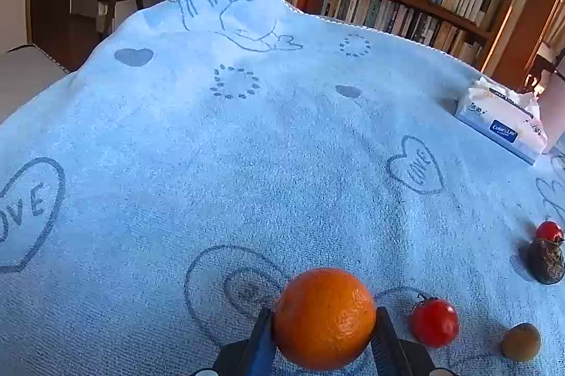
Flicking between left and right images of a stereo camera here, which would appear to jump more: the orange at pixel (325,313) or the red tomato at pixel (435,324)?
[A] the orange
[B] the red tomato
A

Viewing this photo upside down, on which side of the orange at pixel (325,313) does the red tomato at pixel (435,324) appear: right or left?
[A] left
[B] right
A

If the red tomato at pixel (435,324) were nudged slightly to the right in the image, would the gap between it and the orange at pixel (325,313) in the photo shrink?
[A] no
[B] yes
A

